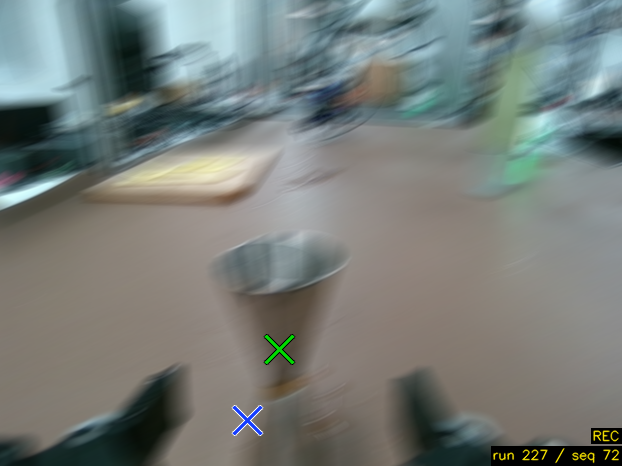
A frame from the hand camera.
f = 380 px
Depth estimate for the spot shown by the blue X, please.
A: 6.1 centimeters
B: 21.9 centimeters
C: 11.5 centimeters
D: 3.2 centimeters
B
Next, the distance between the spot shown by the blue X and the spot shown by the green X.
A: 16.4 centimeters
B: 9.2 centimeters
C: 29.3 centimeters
B
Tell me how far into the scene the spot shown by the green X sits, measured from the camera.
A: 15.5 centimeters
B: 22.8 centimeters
A
